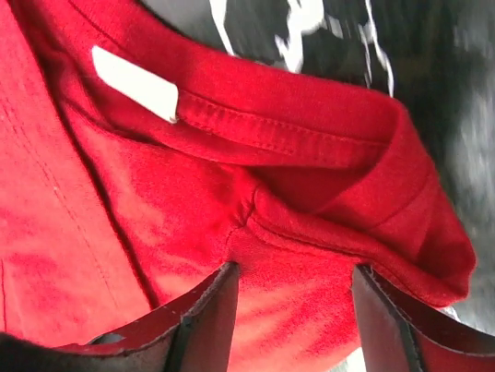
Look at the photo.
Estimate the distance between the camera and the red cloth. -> approximately 131 mm
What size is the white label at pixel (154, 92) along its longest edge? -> approximately 35 mm
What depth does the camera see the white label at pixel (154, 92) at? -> approximately 125 mm
